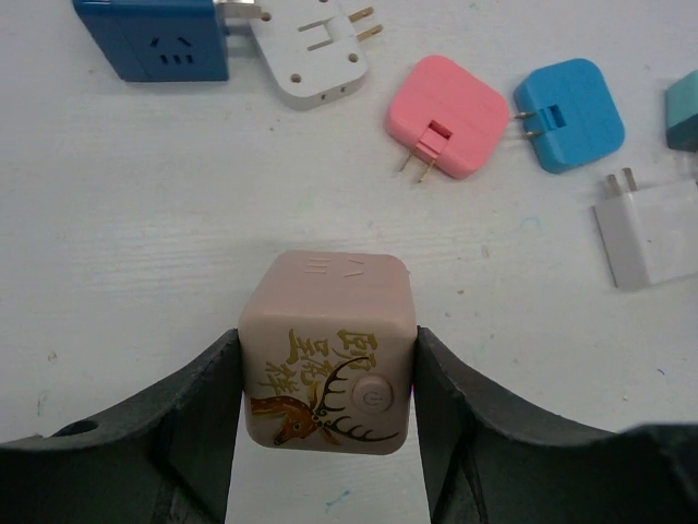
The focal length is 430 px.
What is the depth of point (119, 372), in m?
0.21
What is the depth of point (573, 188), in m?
0.27
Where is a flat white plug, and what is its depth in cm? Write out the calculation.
Pixel: (654, 235)
Edge pixels: (645, 188), (645, 287)
Size in pixels = 287 - 188 = 99 px
Real size ≈ 5.8 cm
Distance from the camera = focal length × real size / size in pixels = 430 × 5.8 / 99 = 25.2 cm
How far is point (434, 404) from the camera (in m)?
0.10
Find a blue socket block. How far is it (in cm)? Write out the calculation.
Pixel: (154, 37)
Edge pixels: (95, 41), (225, 41)
Size in pixels = 225 - 95 = 130 px
Real size ≈ 5.9 cm
Distance from the camera = focal length × real size / size in pixels = 430 × 5.9 / 130 = 19.5 cm
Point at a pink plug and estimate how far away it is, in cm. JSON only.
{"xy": [447, 115], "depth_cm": 24.5}
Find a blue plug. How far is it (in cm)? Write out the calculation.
Pixel: (567, 115)
Edge pixels: (550, 66), (587, 163)
Size in pixels = √((587 - 550)² + (163 - 66)²) = 104 px
Real size ≈ 6.4 cm
Distance from the camera = focal length × real size / size in pixels = 430 × 6.4 / 104 = 26.5 cm
